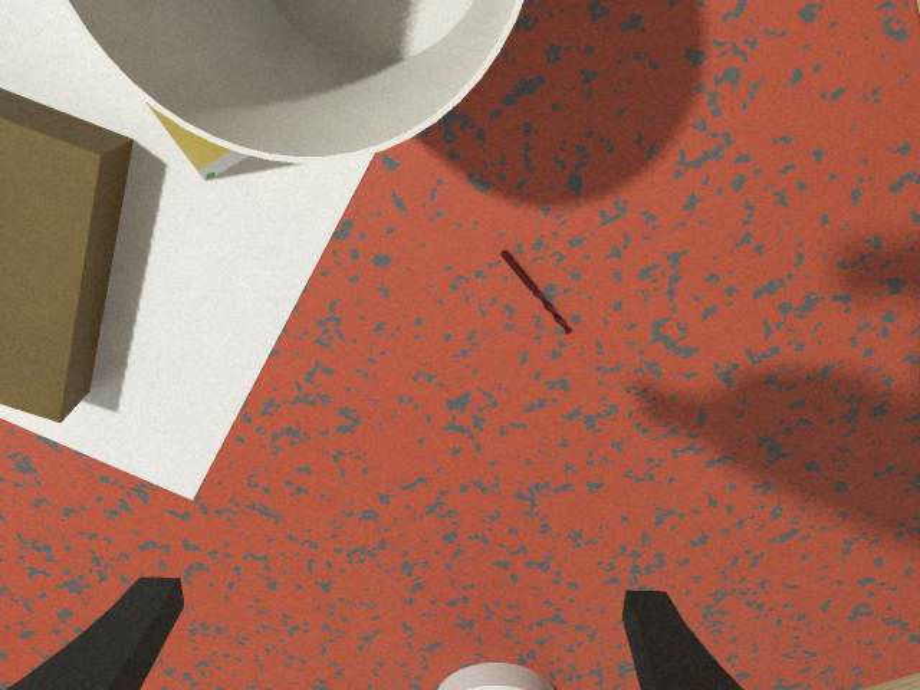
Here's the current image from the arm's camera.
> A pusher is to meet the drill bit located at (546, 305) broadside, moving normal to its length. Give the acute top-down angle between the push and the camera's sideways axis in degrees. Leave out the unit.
41
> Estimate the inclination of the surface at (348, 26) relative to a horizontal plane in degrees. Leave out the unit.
0
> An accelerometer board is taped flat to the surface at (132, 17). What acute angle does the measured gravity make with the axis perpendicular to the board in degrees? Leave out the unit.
88
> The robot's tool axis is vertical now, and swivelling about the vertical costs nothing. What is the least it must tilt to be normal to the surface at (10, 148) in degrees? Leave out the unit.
0
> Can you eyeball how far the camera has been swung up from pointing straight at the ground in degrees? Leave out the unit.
28
